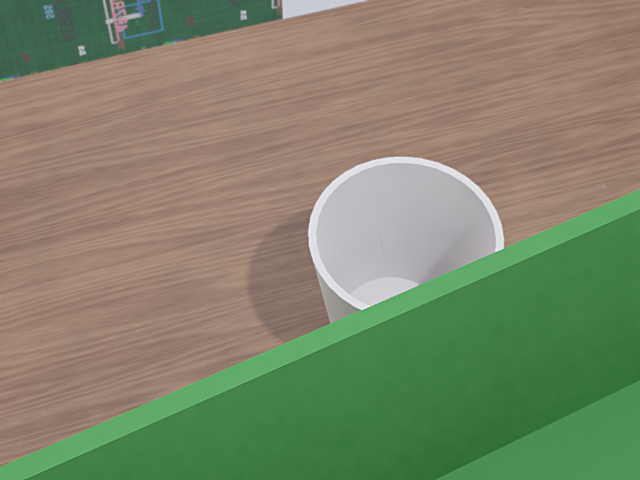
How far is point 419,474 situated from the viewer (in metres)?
0.453

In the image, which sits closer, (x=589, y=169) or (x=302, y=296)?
(x=302, y=296)

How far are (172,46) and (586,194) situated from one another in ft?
0.751

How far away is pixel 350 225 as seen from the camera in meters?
0.483

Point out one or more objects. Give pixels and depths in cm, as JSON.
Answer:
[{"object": "cup", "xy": [396, 230], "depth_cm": 49.7}]

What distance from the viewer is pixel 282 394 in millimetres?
327

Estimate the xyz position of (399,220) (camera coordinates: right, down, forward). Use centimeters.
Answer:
(3.5, -0.9, 49.2)

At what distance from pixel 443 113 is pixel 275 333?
0.153 metres

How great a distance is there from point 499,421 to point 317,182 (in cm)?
16.4

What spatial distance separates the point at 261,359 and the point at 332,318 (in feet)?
0.520

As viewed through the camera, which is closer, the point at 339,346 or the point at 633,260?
the point at 339,346

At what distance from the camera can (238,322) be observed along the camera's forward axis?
511 millimetres

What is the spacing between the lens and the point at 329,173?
21.93 inches

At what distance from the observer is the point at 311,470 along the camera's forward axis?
15.34 inches

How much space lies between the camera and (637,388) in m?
0.493

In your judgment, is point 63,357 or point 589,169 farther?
point 589,169

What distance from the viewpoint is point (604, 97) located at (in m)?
0.586

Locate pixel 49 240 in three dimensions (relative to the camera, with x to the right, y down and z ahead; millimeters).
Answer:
(-128, 0, 533)
